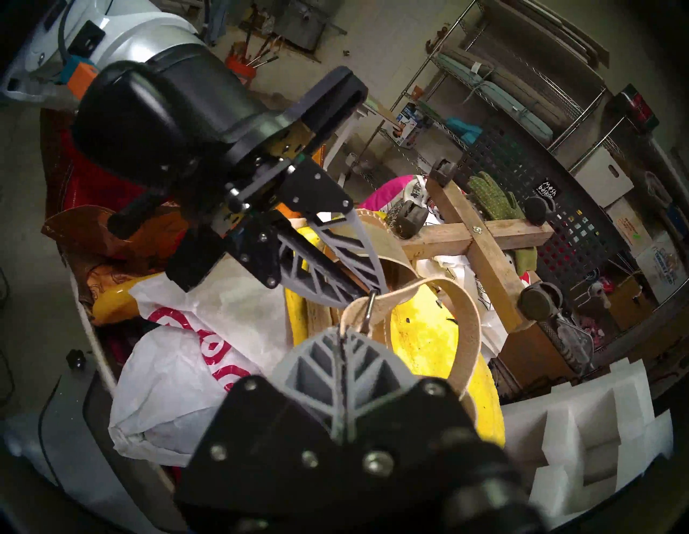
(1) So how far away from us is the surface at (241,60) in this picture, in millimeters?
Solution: Somewhere near 2226 millimeters.
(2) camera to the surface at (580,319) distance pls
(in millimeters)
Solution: That's 1662 millimeters.
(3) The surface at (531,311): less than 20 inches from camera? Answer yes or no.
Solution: Yes.
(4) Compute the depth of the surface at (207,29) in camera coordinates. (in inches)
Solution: Maybe 65 inches.
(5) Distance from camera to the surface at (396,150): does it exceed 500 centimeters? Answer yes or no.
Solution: No.
